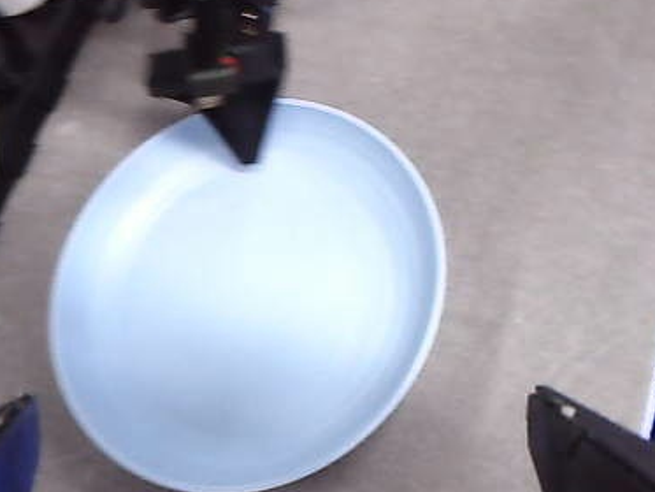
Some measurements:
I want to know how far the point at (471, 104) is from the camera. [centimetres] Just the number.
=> 41.0
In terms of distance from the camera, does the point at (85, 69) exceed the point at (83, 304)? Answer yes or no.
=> Yes
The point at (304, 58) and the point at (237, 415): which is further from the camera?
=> point at (304, 58)
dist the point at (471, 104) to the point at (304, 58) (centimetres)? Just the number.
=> 9.9
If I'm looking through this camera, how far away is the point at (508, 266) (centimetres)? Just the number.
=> 37.5
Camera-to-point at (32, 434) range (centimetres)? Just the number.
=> 12.5
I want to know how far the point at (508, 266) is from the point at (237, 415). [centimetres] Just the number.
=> 14.6
